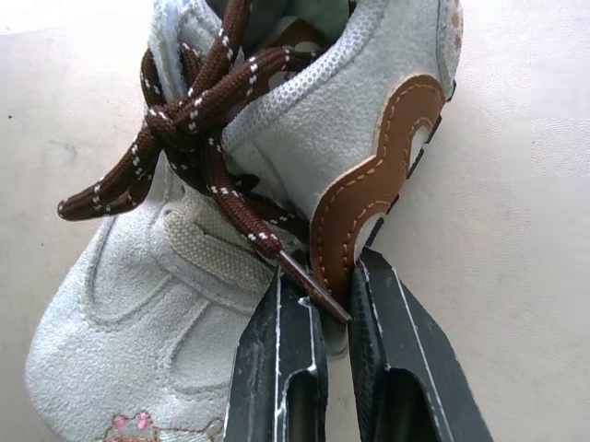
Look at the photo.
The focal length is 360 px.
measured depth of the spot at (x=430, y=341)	2.5 inches
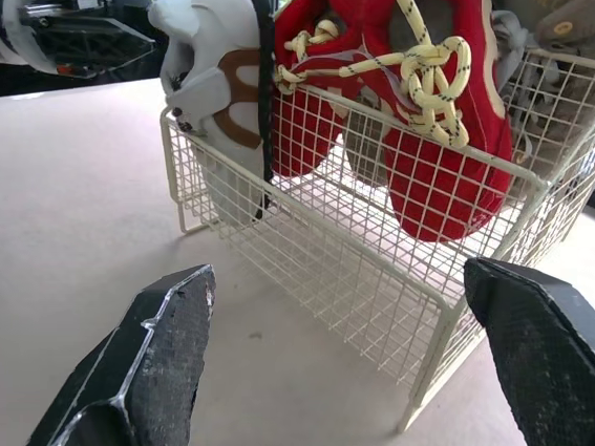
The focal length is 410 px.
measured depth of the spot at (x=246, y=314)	11.9 inches
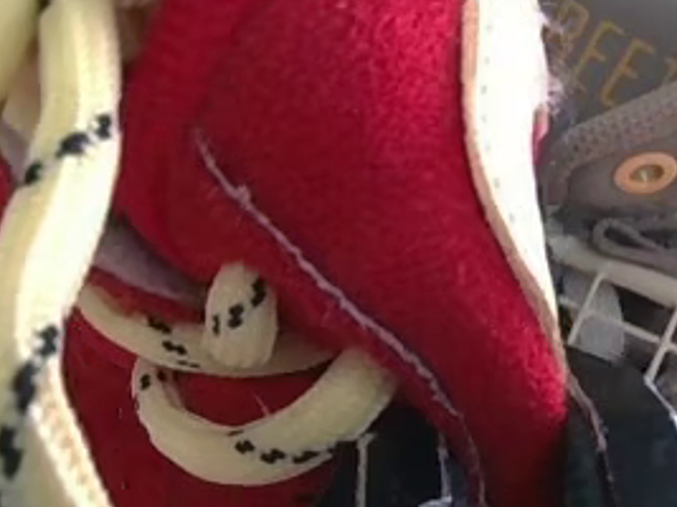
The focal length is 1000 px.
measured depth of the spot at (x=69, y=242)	2.5 inches
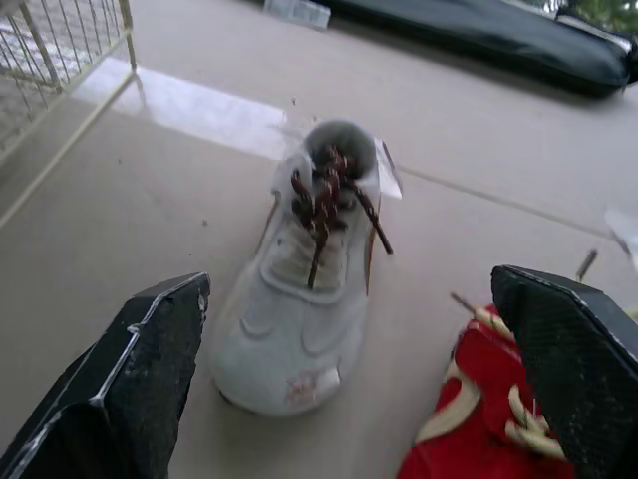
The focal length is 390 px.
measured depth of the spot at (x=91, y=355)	2.5 inches
